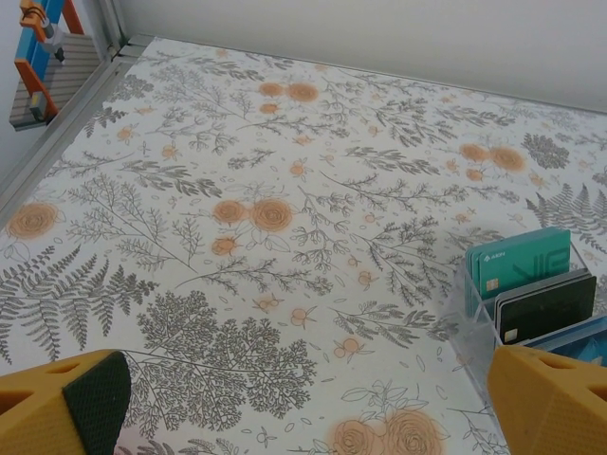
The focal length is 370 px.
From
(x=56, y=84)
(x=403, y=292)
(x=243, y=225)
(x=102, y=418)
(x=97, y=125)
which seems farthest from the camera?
(x=56, y=84)

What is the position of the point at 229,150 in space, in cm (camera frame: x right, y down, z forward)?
(-7.7, -8.5, 41.0)

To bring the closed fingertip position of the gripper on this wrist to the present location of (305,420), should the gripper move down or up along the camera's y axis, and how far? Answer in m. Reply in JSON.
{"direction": "down", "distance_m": 0.101}

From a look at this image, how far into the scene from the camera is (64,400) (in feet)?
0.233

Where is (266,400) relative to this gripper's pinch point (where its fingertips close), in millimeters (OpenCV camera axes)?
(-25, 90, 174)

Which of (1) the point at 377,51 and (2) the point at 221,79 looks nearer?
(2) the point at 221,79

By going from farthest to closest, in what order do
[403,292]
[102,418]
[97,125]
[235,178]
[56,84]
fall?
[56,84] > [97,125] > [235,178] > [403,292] > [102,418]

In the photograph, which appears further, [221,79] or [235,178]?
[221,79]

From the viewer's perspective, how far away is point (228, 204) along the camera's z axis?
367mm

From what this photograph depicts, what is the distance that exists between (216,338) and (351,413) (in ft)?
0.376

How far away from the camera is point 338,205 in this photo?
1.241ft

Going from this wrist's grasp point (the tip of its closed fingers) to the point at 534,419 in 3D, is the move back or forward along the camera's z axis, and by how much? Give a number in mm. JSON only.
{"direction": "back", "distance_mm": 17}

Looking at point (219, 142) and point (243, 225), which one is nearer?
point (243, 225)

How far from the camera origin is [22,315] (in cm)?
28.8

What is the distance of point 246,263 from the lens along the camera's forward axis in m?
0.331

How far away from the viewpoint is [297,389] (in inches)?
10.79

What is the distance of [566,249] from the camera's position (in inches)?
11.53

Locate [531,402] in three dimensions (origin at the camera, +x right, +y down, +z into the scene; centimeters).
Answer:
(4.9, 3.7, 7.7)

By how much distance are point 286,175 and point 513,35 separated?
38.8 centimetres

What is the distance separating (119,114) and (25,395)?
1.394ft

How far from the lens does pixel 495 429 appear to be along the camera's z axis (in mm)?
269

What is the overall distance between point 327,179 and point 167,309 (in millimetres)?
204

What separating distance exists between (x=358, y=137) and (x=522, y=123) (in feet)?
0.746

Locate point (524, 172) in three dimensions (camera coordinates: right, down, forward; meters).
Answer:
(0.261, -0.064, 0.430)

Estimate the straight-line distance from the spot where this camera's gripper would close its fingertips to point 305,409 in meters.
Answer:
0.198

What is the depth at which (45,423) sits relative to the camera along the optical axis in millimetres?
66
